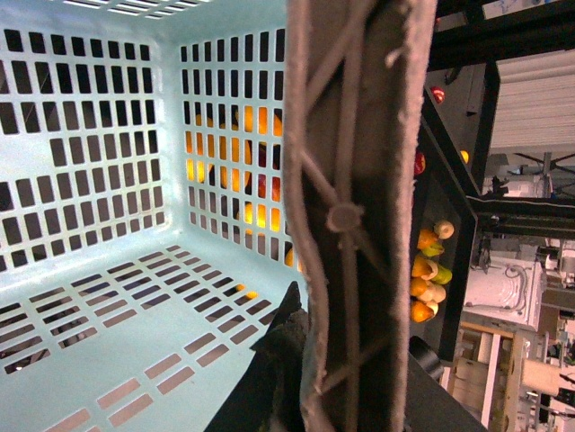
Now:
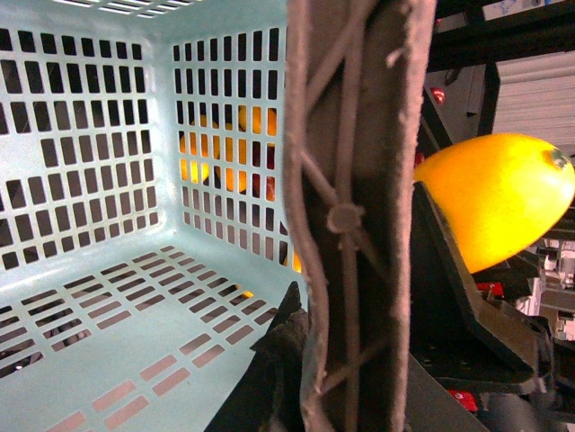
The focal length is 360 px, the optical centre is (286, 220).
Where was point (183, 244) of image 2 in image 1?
[189, 243]
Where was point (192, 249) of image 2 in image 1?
[198, 249]
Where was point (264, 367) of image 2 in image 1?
on the gripper
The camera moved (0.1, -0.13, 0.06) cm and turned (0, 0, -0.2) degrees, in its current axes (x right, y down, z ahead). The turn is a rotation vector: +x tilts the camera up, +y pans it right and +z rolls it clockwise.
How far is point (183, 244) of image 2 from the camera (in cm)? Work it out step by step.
Same point in image 1: (189, 243)
Lens distortion: small
Corrected for the turn = (189, 243) rotated by (0, 0, 0.2) degrees = (189, 243)
Parallax in x = 189 − 183 = 6 px, too small to triangulate
Depth by eye ≈ 36.5 cm
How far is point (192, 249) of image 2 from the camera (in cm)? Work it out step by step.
Same point in image 1: (198, 249)
Lens distortion: small
Corrected for the turn = (198, 249) rotated by (0, 0, 0.2) degrees = (198, 249)
Parallax in x = 198 − 192 = 6 px, too small to triangulate
Depth by eye ≈ 35.8 cm
